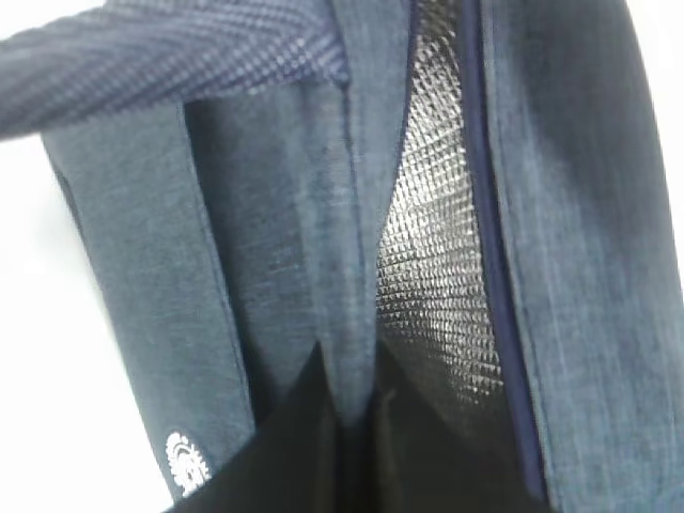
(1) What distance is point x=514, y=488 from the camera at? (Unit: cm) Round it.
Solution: 7
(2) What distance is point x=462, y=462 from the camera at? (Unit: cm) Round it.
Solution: 7
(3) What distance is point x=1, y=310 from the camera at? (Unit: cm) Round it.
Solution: 21
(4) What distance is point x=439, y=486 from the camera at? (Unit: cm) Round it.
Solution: 7
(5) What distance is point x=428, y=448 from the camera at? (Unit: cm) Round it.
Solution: 8
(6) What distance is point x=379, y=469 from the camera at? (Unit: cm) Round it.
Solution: 7
